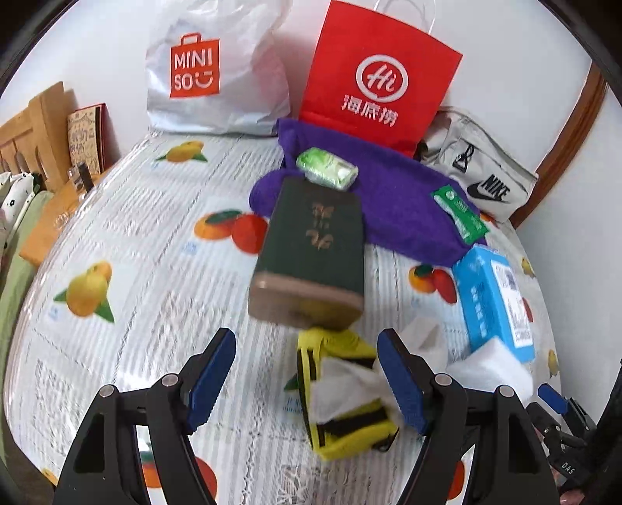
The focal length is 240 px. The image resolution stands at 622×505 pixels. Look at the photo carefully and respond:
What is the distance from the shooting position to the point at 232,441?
0.444ft

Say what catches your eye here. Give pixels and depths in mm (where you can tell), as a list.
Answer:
- blue box [493, 299]: 207 mm
- dark green box [315, 249]: 169 mm
- light green tissue pack [327, 169]: 289 mm
- purple towel [404, 194]: 353 mm
- Miniso bag [210, 69]
- dark green packet [461, 213]: 337 mm

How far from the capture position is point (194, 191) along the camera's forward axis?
25.4 cm

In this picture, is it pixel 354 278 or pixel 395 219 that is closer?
pixel 354 278

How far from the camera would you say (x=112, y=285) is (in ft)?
0.555

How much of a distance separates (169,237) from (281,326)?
0.144 m

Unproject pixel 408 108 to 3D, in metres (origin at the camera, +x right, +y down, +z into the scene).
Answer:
(0.171, -0.272, 0.308)

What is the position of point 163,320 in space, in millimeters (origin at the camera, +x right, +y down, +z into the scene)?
(-120, 42, 170)

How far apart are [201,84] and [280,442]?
1.354 ft

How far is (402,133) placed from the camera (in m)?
0.348

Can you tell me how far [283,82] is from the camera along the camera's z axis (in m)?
0.297

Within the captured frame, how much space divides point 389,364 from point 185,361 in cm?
14.7

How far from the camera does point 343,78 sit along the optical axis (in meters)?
0.286

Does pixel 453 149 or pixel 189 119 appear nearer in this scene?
pixel 189 119

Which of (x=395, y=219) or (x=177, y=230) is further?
(x=395, y=219)

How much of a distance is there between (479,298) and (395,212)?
16.5 cm

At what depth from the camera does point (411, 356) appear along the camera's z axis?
0.087m

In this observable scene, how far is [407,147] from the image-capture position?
0.370 meters
